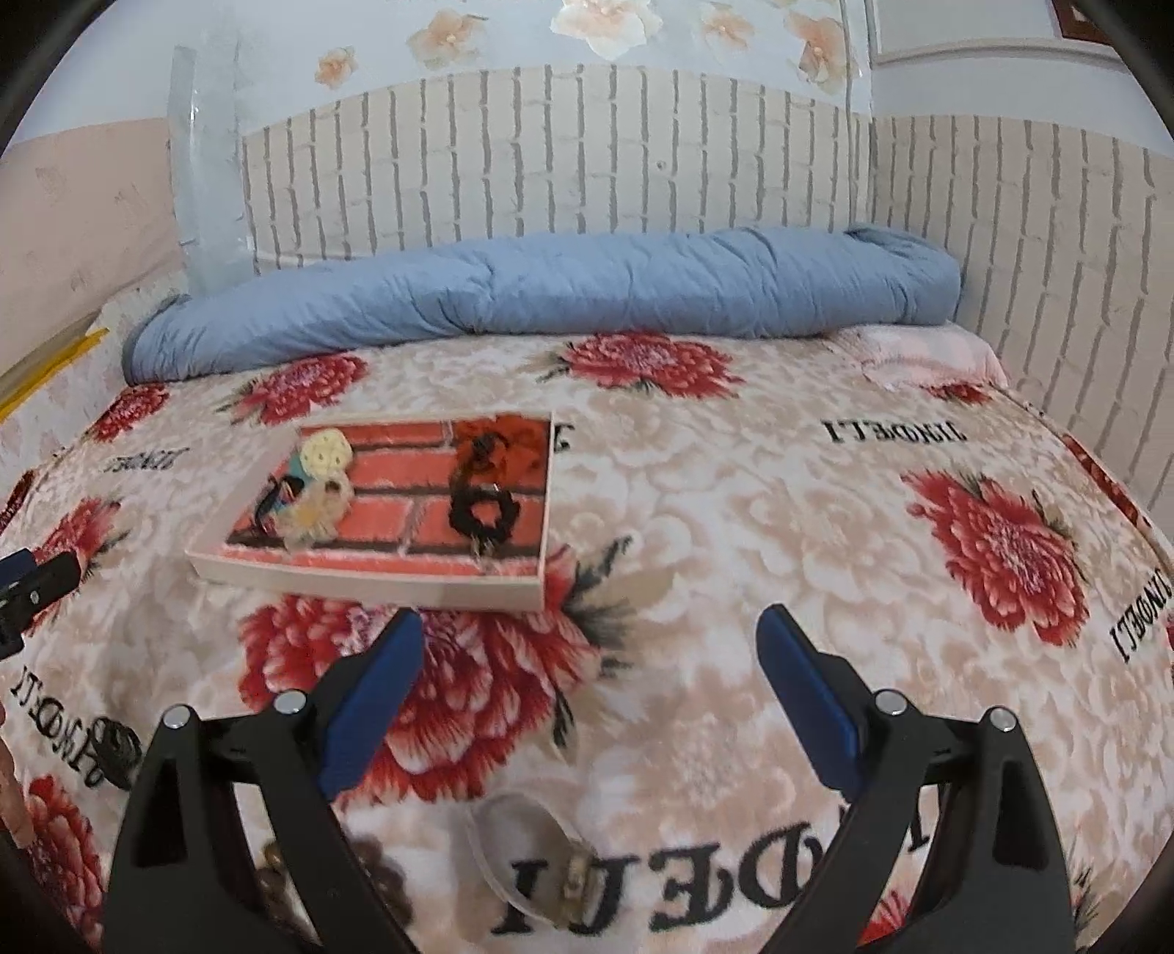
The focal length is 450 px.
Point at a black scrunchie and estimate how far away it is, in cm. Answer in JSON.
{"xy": [486, 534], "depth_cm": 35.4}
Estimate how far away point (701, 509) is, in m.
0.389
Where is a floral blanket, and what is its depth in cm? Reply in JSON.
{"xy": [943, 541], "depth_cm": 34.3}
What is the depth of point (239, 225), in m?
0.872
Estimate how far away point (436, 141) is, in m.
0.866
